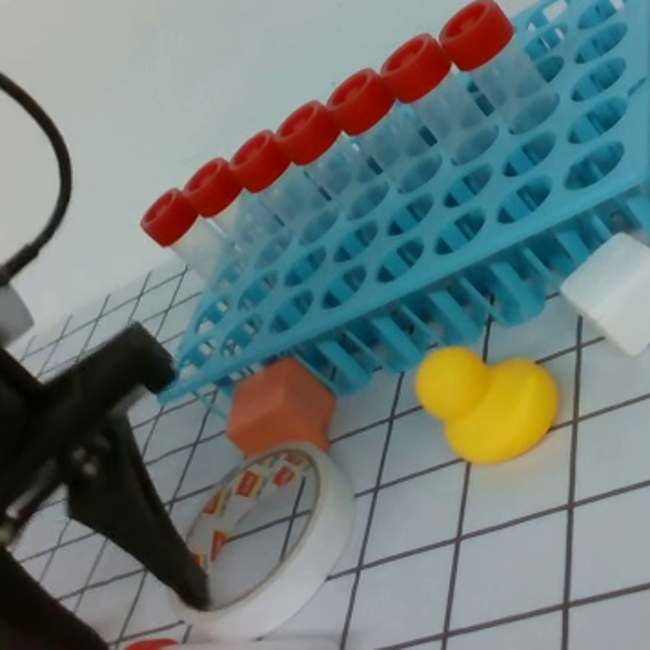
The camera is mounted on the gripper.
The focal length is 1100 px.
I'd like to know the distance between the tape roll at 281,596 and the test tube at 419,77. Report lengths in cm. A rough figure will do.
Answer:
21
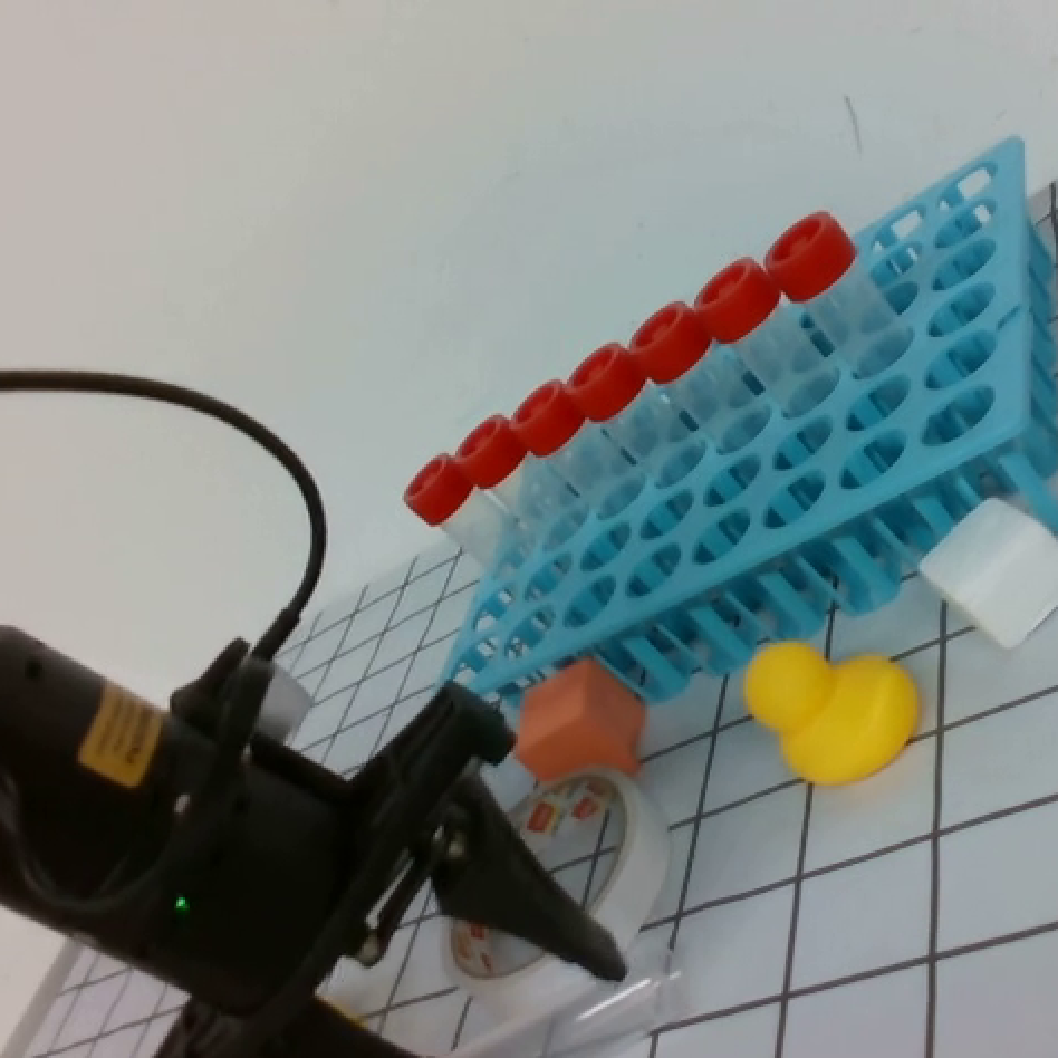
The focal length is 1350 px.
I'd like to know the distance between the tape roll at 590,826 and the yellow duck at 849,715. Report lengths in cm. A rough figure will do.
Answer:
12
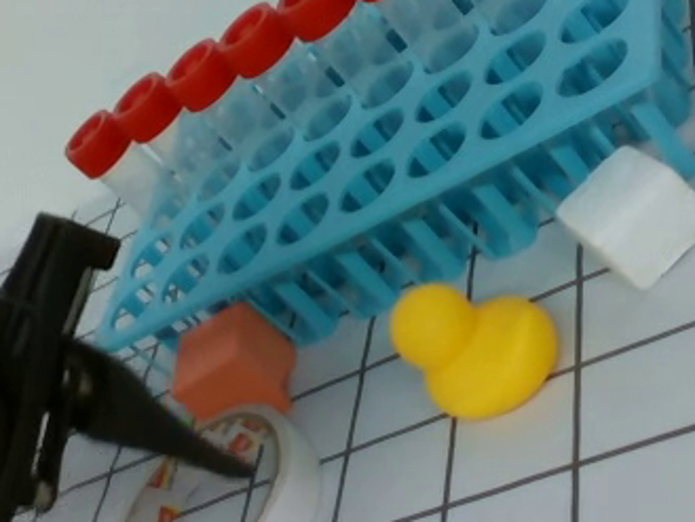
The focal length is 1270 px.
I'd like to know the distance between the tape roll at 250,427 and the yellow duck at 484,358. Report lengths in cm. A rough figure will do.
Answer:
10
